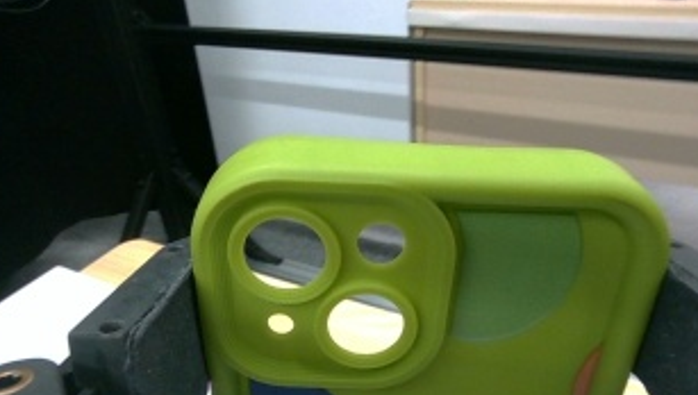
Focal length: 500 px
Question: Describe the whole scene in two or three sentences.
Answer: A lime green phone case with camera cutouts is held upright between the dark jaws of a gripper. Behind it are a black horizontal bar, a pale wall and a tan panel with a light top edge. A white item and part of a light wood-coloured surface show at the lower left.

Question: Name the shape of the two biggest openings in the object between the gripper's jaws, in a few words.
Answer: Round, like circles

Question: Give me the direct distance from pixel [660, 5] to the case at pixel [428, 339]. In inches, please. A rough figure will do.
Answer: 49

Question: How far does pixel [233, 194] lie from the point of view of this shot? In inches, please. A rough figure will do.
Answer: 3

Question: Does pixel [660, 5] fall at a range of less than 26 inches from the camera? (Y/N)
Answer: N

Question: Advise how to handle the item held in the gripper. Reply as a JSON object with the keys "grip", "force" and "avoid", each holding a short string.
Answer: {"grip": "hold it by its two opposite side edges", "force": "gentle, just enough to stop it slipping", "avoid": "squeezing hard enough to bend the frame, or pulling on the camera cutouts"}

